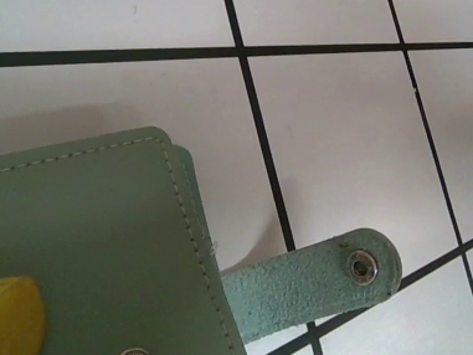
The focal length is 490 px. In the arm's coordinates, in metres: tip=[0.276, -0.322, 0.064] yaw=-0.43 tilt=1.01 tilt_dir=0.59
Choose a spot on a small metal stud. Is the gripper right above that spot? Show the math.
Small metal stud: at (361, 265)
Where the gripper would land: (194, 304)
Error right in the picture ≈ 0.039 m
Error up in the picture ≈ 0.010 m
Picture right, in the arm's axes = (cos(yaw), sin(yaw)) = (cos(-0.43), sin(-0.43)) = (0.909, -0.417)
Picture up, in the arm's axes = (-sin(yaw), cos(yaw)) = (0.417, 0.909)
Move = error right · picture right + error up · picture up = 0.039 · (0.909, -0.417) + 0.010 · (0.417, 0.909) = (0.040, -0.007) m
Goal = tip + move = (0.276, -0.322) + (0.040, -0.007) = (0.316, -0.329) m
Length of the move = √(0.040² + (-0.007)²) = 0.041 m
Lined up (within 0.02 m)? 0.041 ≥ 0.02, so no
